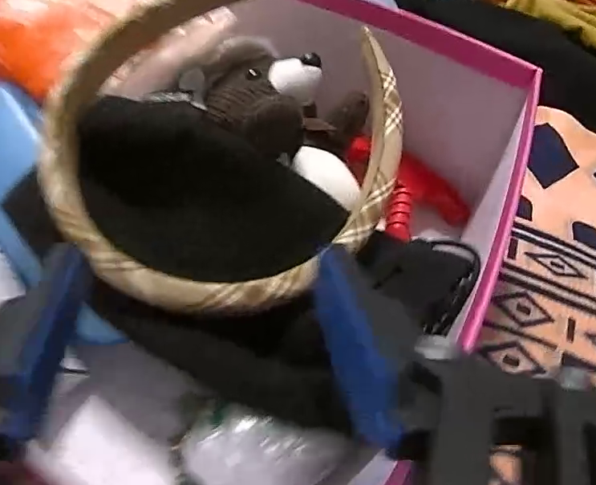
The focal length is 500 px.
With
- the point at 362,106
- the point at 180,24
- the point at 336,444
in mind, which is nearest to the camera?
the point at 336,444

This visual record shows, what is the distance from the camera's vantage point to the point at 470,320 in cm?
13.2

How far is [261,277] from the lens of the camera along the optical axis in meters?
0.179

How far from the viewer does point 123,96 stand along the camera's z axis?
18.8cm

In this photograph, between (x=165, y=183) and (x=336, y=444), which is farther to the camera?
(x=165, y=183)

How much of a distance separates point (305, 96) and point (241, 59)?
1.64 inches

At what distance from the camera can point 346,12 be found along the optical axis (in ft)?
0.761

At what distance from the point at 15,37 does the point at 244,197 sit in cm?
14.4

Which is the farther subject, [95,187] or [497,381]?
[95,187]

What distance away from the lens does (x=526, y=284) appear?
265 millimetres

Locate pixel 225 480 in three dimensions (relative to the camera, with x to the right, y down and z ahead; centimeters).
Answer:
(-1.9, 7.8, 14.5)

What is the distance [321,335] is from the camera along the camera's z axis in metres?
0.158

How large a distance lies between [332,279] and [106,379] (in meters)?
0.139

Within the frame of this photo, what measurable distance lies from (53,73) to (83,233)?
0.313ft

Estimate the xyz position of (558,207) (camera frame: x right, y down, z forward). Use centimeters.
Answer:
(18.2, -1.4, 31.0)

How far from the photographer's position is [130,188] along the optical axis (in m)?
0.185

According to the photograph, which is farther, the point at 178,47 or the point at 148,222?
the point at 178,47

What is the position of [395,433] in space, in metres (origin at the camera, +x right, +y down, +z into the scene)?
(0.017, 0.032, 0.077)

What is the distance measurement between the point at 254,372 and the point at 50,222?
10.0 centimetres

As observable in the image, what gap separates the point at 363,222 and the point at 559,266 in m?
0.180

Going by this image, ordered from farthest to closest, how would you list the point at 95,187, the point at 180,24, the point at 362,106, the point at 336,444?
the point at 362,106, the point at 180,24, the point at 95,187, the point at 336,444

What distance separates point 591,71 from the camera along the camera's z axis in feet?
1.756

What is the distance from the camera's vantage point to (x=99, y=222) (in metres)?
0.176
